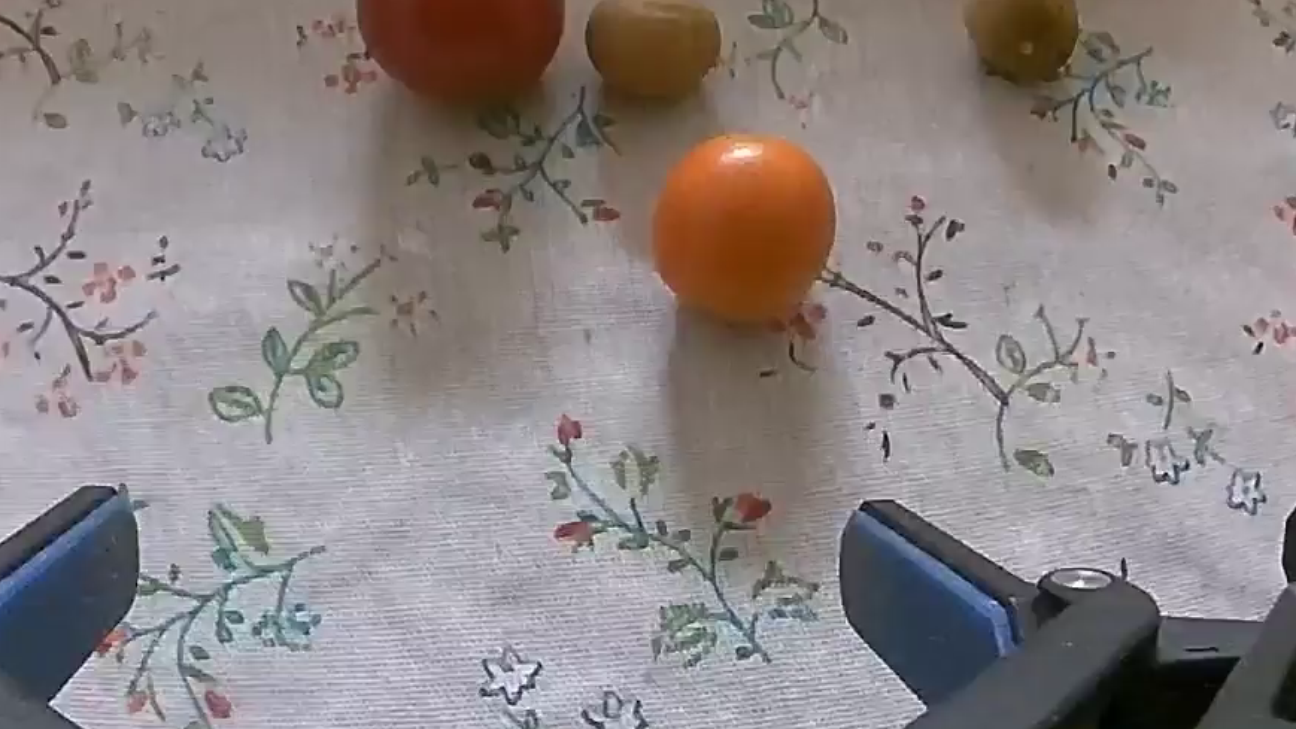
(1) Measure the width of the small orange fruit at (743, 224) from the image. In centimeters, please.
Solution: Something like 3.3 cm.
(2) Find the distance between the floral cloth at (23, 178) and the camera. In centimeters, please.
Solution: 23.7 cm.
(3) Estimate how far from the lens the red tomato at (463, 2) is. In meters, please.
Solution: 0.214 m from the camera.
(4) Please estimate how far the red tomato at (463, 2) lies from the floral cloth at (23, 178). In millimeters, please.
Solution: It's about 109 mm.
